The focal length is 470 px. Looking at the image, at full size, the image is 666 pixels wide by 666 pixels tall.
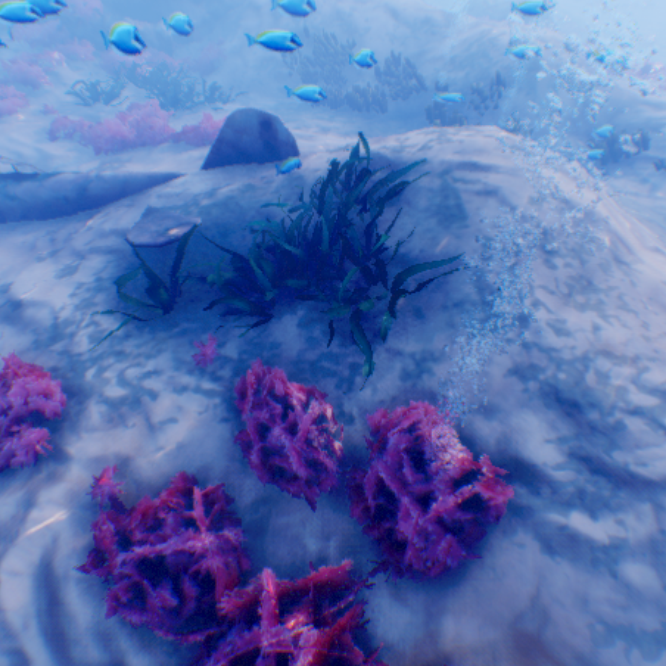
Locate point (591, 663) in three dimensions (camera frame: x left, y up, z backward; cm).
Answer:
(-181, -228, -358)

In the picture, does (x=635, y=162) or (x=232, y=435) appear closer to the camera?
(x=232, y=435)

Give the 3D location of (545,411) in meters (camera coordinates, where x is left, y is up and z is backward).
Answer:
(-2.04, -0.73, -4.64)

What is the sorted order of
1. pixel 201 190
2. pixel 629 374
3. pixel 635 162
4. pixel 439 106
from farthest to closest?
pixel 439 106
pixel 635 162
pixel 201 190
pixel 629 374

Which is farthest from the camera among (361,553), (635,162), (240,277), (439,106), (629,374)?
(439,106)

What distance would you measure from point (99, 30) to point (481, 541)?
793 inches

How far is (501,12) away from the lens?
71.9 feet

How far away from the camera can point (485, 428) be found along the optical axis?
4.65 m

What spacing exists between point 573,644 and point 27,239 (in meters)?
9.47

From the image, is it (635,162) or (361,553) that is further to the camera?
(635,162)

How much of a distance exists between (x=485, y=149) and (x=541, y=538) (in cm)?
492

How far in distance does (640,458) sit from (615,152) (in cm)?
961

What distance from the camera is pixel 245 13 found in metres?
17.3

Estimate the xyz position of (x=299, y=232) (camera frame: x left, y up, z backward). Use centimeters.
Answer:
(43, 134, -602)

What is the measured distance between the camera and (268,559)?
4.32 meters

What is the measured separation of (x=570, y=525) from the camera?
4050 mm

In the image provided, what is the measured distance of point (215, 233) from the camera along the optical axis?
274 inches

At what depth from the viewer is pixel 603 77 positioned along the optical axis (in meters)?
12.5

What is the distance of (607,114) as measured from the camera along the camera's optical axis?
12086 millimetres

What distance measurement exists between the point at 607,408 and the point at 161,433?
4.39 meters

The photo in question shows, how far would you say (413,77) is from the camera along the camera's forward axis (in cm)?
1397

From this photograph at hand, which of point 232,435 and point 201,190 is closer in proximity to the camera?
point 232,435

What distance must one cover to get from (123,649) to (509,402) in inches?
150
